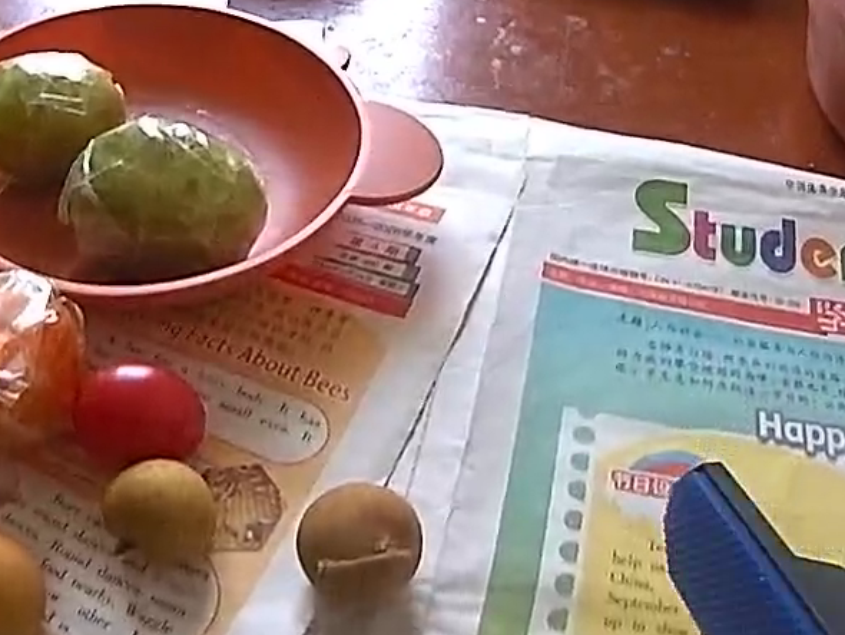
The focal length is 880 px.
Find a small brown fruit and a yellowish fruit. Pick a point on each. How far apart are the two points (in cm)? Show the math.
Small brown fruit: at (358, 536), depth ≈ 16.8 cm
Yellowish fruit: at (159, 511), depth ≈ 17.6 cm
Gap across the image ≈ 4.1 cm
Depth gap = 17.6 − 16.8 = 0.8 cm
Total distance = √(gap across the image² + depth gap²) = √(4.1² + 0.8²) = 4.2 cm
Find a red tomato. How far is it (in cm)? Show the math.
Pixel: (135, 413)
Edges: (73, 420), (203, 406)
Size in the image = √((203 − 73)² + (420 − 406)²) = 131 px
Actual size ≈ 3.0 cm
Distance from the camera = focal length × actual size ÷ size in the image = 880 × 3.0 ÷ 131 = 20.2 cm
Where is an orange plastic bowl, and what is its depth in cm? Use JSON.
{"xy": [325, 148], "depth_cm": 27.4}
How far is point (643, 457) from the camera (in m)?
0.204
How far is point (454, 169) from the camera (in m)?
0.283
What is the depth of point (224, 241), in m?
0.228
